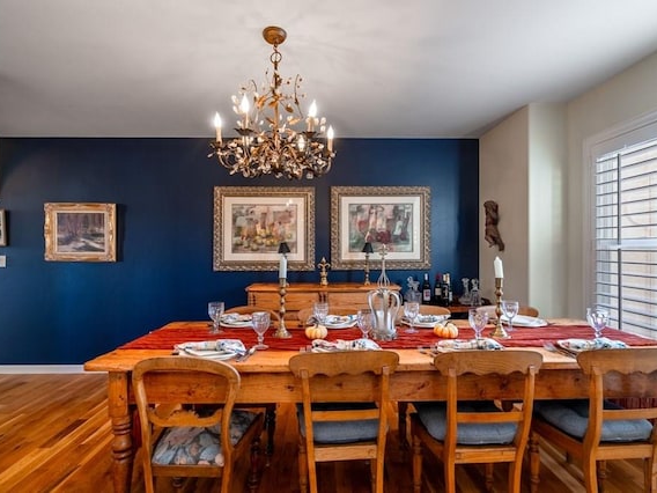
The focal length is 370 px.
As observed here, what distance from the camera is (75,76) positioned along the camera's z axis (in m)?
2.62

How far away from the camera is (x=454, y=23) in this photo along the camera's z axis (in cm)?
200

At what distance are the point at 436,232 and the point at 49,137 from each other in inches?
173

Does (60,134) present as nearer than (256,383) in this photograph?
No

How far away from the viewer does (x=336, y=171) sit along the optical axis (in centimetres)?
413

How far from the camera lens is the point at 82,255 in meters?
4.01

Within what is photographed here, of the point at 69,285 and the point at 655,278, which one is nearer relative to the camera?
the point at 655,278

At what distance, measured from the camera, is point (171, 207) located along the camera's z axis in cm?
410

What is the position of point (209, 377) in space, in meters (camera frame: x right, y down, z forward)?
(-0.53, 0.59, 1.66)

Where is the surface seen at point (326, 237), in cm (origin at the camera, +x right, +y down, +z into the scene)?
(-2, -10, 413)

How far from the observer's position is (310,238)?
13.4 feet

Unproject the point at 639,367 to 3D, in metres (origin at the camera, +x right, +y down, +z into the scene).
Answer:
(1.34, 0.52, 1.59)

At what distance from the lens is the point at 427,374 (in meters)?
1.73

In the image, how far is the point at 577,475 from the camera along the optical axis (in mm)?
2200

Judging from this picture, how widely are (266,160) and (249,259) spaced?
2.14 m

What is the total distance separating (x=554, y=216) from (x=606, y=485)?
6.43 ft

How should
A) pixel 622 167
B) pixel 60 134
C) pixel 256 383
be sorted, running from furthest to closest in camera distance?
pixel 60 134, pixel 622 167, pixel 256 383

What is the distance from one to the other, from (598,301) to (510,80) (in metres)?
1.80

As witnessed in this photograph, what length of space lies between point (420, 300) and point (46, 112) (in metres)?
4.03

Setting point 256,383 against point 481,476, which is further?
point 481,476

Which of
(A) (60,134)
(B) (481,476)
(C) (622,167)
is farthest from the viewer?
(A) (60,134)

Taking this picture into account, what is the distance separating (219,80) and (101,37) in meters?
0.76

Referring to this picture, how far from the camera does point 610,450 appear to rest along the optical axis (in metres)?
1.67
